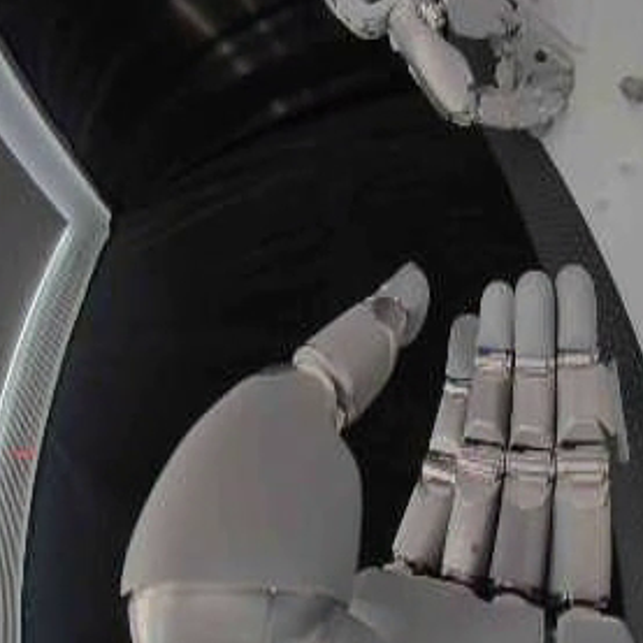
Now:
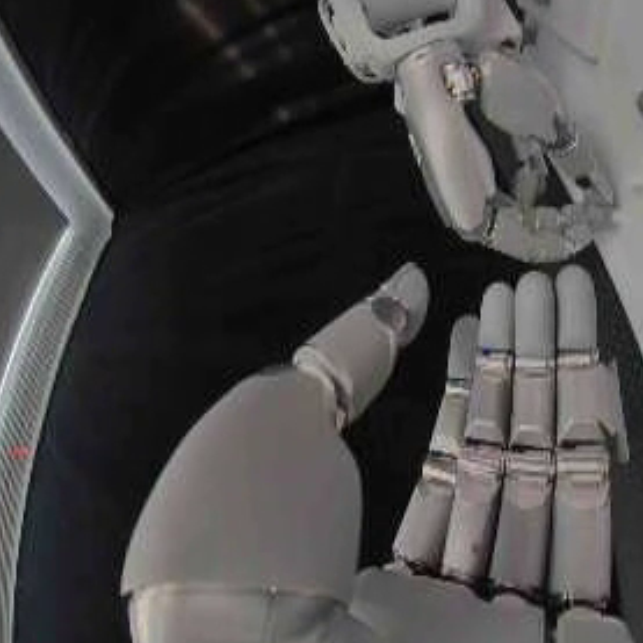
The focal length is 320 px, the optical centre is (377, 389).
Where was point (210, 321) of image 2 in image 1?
[210, 315]
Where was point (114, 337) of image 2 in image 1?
[115, 336]
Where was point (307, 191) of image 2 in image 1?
[304, 184]
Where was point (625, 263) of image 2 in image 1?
[614, 239]
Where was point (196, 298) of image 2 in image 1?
[196, 293]
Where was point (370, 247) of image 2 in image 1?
[368, 236]
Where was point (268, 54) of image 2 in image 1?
[262, 49]
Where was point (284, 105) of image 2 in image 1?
[280, 99]
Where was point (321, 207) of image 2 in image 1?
[318, 199]
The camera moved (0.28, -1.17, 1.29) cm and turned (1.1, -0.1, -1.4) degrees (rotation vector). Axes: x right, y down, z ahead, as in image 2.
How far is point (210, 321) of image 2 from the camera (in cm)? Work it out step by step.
Match in image 1: (210, 315)
Lens distortion: too large to triangulate
Depth ≈ 90.8 cm
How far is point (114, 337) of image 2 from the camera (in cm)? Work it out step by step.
Match in image 1: (115, 336)
Lens distortion: too large to triangulate
Depth ≈ 100.4 cm
